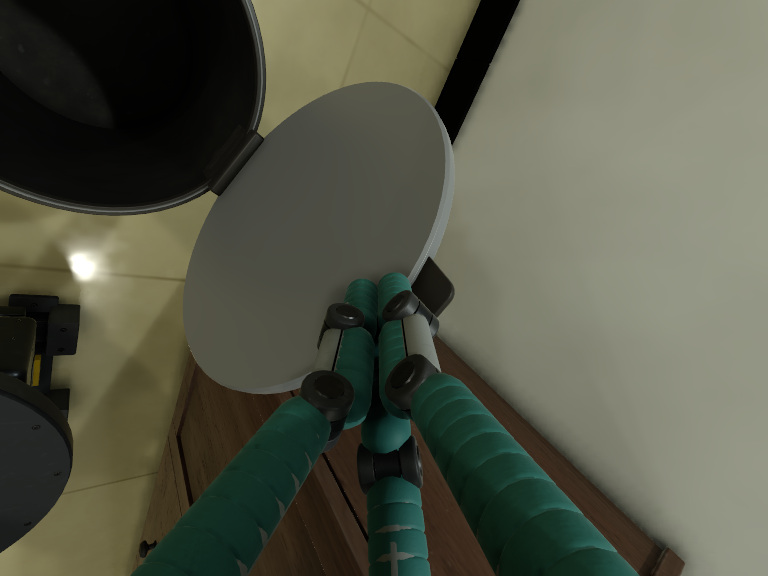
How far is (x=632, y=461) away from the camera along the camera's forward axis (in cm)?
51.0

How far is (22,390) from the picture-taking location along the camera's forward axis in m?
0.454

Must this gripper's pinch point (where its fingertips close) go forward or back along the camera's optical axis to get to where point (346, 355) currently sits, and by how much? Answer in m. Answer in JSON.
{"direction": "back", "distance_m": 0.053}

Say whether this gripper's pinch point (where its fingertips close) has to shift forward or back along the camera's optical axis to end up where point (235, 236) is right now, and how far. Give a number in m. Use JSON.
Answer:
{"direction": "forward", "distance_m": 0.127}

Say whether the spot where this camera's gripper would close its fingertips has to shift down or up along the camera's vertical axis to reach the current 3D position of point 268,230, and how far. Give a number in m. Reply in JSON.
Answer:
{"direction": "up", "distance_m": 0.053}

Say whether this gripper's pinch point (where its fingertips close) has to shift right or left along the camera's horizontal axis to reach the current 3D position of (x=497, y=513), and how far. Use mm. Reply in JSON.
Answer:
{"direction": "right", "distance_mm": 19}

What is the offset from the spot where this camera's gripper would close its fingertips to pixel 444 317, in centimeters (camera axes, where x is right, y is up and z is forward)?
(13.4, -5.6, 61.4)

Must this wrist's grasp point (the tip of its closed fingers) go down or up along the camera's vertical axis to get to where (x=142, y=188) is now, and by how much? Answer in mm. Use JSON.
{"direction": "up", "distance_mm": 108}

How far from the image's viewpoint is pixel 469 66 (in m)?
0.770

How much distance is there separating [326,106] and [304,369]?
21.9 cm

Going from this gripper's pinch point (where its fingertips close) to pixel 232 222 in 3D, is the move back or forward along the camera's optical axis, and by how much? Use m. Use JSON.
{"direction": "forward", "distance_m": 0.139}

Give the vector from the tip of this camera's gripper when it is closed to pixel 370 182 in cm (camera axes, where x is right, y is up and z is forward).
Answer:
(-0.7, 7.7, 6.2)

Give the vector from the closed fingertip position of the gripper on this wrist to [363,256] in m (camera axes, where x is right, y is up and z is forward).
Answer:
(-0.010, 0.027, 0.040)

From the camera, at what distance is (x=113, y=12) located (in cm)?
46.5

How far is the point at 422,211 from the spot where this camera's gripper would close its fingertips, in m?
0.063

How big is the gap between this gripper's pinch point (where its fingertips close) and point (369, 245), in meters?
0.053

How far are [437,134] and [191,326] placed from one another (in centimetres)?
22.8

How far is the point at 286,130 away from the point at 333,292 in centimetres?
18.9

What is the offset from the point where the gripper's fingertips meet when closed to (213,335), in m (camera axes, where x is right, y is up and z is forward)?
(-0.121, -0.025, 0.090)

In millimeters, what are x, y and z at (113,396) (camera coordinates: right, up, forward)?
(-591, -237, 778)
